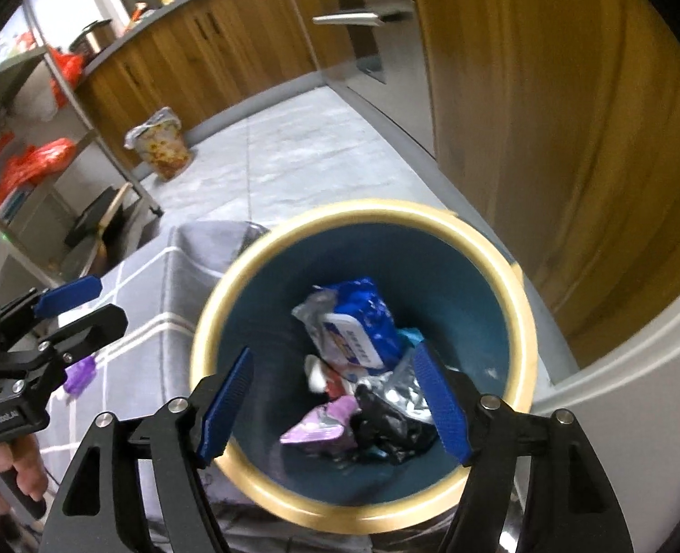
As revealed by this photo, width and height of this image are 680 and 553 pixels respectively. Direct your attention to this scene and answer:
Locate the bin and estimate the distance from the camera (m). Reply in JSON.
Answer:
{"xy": [205, 332], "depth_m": 0.216}

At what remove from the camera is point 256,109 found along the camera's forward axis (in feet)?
4.00

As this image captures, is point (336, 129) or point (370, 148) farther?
point (336, 129)

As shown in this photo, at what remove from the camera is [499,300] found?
0.18m

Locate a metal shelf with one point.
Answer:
(84, 126)

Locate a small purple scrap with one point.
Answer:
(80,379)

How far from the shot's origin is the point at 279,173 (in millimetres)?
814

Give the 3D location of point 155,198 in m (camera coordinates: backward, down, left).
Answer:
(-1.044, -0.357, 0.840)

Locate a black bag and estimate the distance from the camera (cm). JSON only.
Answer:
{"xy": [390, 427], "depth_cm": 24.5}

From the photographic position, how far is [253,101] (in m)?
1.18

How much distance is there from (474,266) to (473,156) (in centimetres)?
24.5

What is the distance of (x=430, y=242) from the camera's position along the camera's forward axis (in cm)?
22.9

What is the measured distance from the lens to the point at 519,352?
147mm

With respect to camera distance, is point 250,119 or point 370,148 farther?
point 250,119

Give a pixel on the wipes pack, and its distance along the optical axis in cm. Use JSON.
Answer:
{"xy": [362, 327], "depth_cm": 29.6}

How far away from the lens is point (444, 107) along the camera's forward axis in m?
0.36

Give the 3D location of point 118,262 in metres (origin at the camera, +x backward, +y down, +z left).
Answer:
(-0.629, -0.042, 0.645)

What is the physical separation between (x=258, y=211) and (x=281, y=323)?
517 mm

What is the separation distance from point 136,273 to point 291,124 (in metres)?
0.91

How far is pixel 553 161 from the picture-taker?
0.20 m

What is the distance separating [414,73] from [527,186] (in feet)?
0.95
